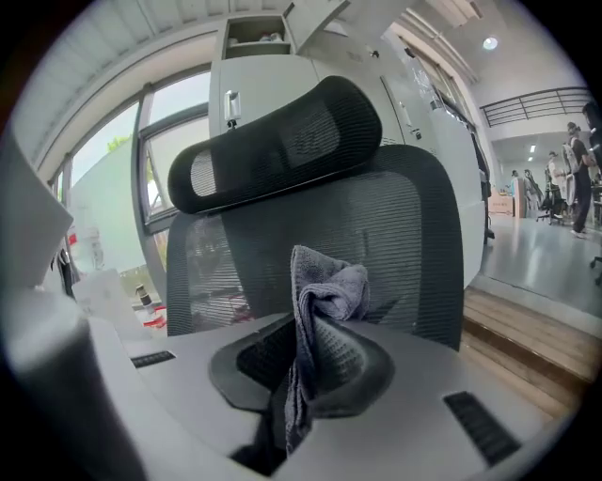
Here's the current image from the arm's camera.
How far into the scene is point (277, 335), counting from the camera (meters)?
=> 0.080
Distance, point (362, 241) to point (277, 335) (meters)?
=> 0.134
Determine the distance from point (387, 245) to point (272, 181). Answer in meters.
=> 0.183
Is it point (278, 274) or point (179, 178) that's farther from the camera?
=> point (179, 178)
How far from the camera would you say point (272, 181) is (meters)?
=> 0.206
